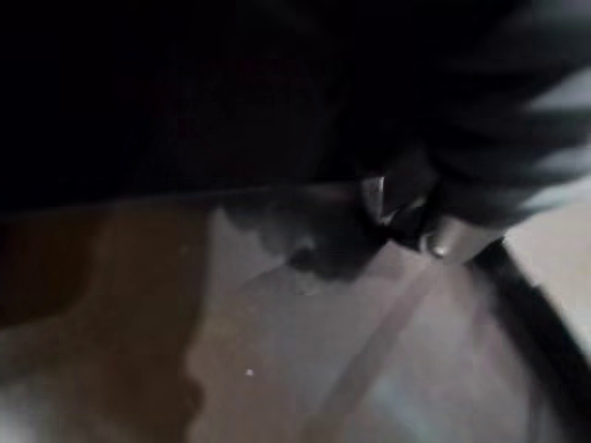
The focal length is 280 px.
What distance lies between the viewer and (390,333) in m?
0.104

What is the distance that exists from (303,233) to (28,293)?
0.055m

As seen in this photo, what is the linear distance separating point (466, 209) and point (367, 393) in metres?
0.058

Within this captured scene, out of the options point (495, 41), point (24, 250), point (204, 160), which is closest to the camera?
point (24, 250)

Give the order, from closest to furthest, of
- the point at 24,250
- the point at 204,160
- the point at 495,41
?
the point at 24,250 < the point at 495,41 < the point at 204,160

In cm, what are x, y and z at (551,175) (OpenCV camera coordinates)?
(5.9, -1.3, 6.7)

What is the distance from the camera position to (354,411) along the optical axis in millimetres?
71

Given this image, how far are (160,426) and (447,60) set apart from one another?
95 millimetres

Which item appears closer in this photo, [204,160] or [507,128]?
[507,128]

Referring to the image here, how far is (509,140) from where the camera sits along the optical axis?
6.3cm

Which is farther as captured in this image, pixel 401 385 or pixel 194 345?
pixel 401 385

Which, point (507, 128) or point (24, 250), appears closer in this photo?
point (24, 250)

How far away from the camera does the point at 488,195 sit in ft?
0.198

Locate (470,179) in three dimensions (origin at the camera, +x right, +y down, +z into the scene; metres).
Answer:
(0.037, -0.011, 0.062)

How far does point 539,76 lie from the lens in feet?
0.178

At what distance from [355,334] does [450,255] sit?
3.5cm

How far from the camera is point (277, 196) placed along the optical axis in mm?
76

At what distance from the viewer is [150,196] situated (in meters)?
0.057

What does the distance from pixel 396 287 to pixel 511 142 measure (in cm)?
5.4

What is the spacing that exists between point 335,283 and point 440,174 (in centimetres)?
3.9

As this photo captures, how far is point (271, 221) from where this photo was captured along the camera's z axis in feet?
0.234

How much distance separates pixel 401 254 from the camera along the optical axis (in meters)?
0.105

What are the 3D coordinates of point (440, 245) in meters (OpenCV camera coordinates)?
(0.037, 0.004, 0.077)
